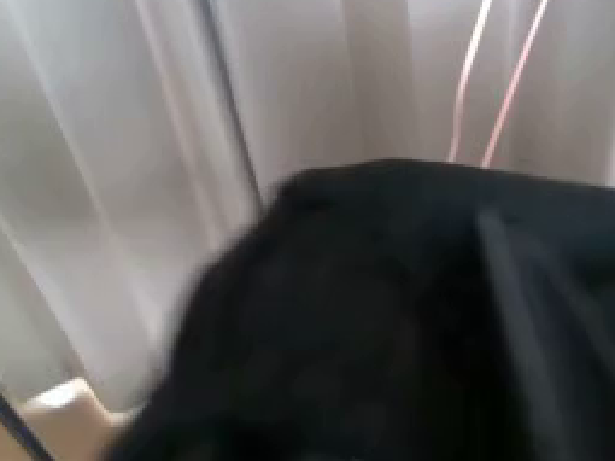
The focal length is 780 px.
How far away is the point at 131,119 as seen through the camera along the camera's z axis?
94.6 centimetres

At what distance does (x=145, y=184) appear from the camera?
1024mm

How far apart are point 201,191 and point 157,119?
118 mm

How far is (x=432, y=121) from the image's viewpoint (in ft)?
2.826

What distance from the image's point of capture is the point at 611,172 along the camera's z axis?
33.78 inches

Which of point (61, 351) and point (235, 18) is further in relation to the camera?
point (61, 351)

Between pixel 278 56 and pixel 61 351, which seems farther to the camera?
pixel 61 351

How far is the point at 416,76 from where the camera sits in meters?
0.814

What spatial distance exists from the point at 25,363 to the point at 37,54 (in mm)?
720

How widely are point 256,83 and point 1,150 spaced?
14.72 inches

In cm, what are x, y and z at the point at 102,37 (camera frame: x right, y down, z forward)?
(-21.9, -20.6, 86.3)

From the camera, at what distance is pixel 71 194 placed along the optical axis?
41.79 inches

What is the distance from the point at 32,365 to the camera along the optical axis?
1429 mm

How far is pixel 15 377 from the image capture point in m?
1.485

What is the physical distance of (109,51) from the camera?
2.871ft

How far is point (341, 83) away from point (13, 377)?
97.2 centimetres

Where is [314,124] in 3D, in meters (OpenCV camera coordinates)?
(0.010, -0.121, 0.908)

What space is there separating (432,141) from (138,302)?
564mm

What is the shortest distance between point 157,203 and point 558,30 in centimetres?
55.5

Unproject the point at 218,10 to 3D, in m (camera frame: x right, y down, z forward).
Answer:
(-0.089, -0.221, 0.809)
